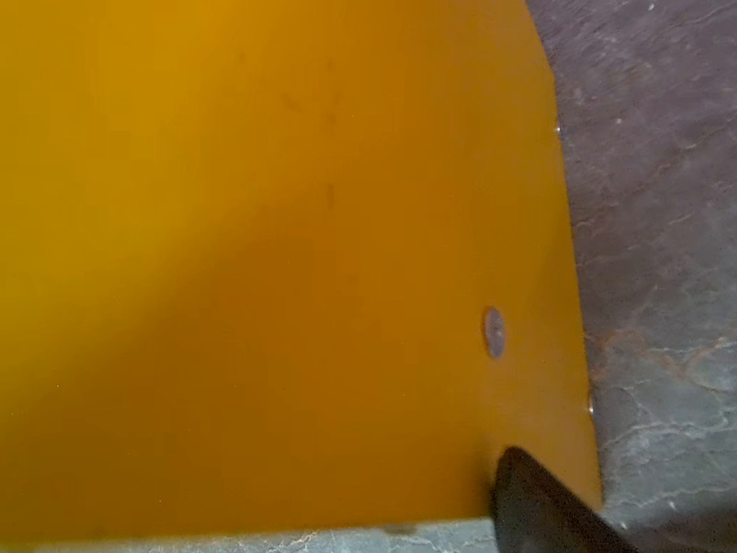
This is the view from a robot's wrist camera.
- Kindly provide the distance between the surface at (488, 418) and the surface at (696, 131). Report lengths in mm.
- About 197 millimetres
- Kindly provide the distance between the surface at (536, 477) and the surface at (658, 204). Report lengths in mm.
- About 191 millimetres
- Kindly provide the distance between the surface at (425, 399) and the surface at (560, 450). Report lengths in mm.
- About 99 millimetres
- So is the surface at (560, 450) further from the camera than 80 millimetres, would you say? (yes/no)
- Yes
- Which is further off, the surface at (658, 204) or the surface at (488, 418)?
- The surface at (658, 204)
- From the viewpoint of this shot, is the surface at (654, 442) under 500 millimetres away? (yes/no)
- Yes
